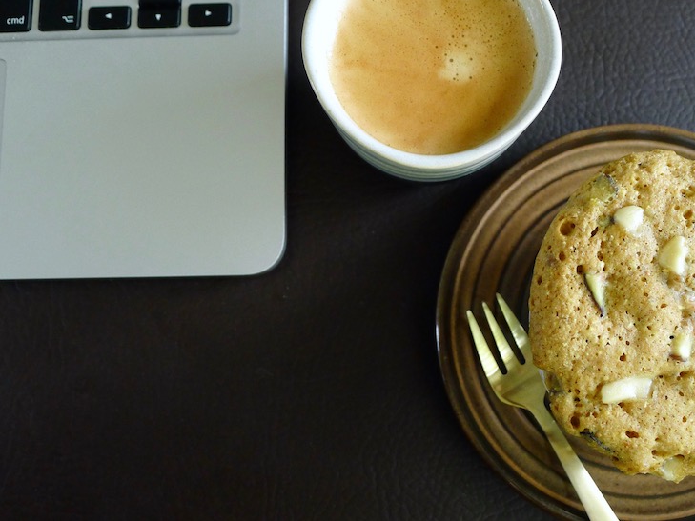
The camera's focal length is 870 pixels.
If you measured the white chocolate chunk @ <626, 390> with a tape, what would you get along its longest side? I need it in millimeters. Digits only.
18
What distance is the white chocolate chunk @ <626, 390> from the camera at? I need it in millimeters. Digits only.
300
